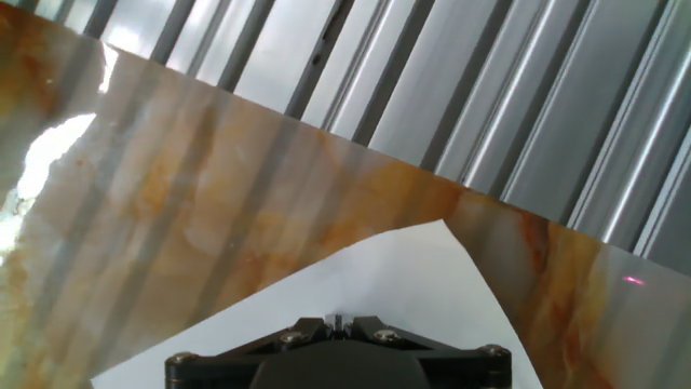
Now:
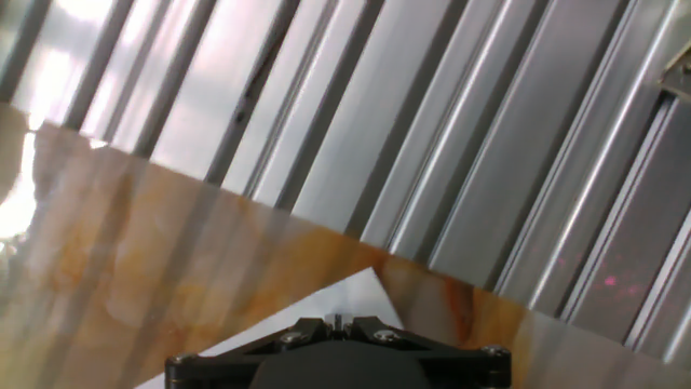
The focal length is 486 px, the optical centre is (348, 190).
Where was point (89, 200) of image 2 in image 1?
[173, 130]
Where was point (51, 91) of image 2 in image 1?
[139, 24]
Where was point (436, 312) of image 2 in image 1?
[511, 245]
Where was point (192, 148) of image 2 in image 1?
[274, 81]
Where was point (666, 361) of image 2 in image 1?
out of view
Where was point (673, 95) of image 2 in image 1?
out of view
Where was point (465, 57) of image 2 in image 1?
out of view
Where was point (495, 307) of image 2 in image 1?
[569, 241]
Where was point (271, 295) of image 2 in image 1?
[348, 226]
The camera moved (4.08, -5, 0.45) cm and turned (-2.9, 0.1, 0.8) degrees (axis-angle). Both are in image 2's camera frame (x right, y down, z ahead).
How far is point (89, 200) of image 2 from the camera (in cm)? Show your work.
Match in image 1: (173, 130)
Lens distortion: small
With the camera's turn undone = (173, 130) rotated by (2.9, -0.1, -0.8) degrees = (170, 107)
Disparity in y = 107 − 200 = -93 px
Pixels from centre = 107 − 190 = -83 px
Depth = (focal length × move down − pixels from centre × move ahead) ÷ disparity = (486 × (-5) − (-83) × 0.45) ÷ (-93) = (-2430 − (-37.35)) ÷ (-93) = -2392.65 ÷ (-93) = 25.7 cm
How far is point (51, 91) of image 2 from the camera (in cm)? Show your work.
Match in image 1: (139, 24)
Lens distortion: small
With the camera's turn undone = (139, 24) rotated by (2.9, -0.1, -0.8) degrees = (132, -1)
Disparity in y = -1 − 91 = -92 px
Pixels from centre = -1 − 190 = -191 px
Depth = (focal length × move down − pixels from centre × move ahead) ÷ disparity = (486 × (-5) − (-191) × 0.45) ÷ (-92) = (-2430 − (-85.95)) ÷ (-92) = -2344.05 ÷ (-92) = 25.5 cm
